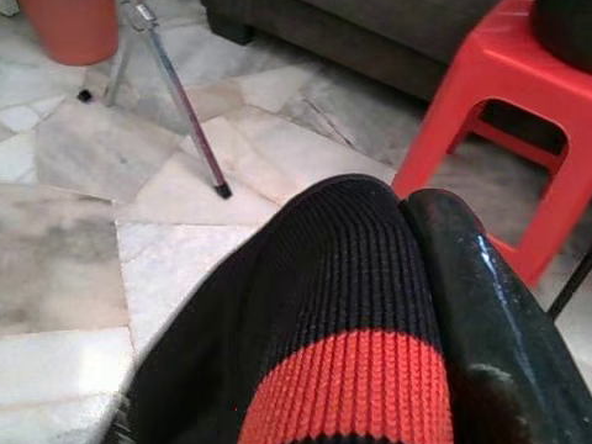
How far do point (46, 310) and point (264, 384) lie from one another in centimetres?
91.1

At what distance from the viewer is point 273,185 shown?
1.099 m

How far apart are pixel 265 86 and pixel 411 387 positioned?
132.3 cm

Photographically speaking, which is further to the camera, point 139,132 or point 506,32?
point 139,132

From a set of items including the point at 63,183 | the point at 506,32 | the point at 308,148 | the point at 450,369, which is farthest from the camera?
the point at 308,148

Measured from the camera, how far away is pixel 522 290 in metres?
0.069

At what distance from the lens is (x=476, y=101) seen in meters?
0.762

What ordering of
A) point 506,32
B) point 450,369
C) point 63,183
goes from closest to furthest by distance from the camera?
point 450,369, point 506,32, point 63,183

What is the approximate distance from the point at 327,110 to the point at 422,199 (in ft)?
4.055

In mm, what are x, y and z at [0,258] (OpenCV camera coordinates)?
(-532, 66, 923)

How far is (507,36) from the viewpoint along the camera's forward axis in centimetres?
74.2

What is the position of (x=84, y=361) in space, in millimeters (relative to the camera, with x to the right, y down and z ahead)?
(-339, 226, 817)

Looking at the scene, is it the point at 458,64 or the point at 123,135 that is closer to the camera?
the point at 458,64

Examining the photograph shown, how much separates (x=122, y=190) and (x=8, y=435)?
0.491 m

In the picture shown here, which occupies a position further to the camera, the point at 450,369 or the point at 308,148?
the point at 308,148

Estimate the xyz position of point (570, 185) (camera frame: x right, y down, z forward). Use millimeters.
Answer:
(419, -55, 746)

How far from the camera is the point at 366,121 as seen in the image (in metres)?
1.274

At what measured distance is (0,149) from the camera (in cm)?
109.1

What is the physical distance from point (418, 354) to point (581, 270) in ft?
2.989

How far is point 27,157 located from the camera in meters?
1.083

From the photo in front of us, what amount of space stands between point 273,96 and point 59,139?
514 millimetres

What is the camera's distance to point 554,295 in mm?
978

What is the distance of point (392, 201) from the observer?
3.33 inches
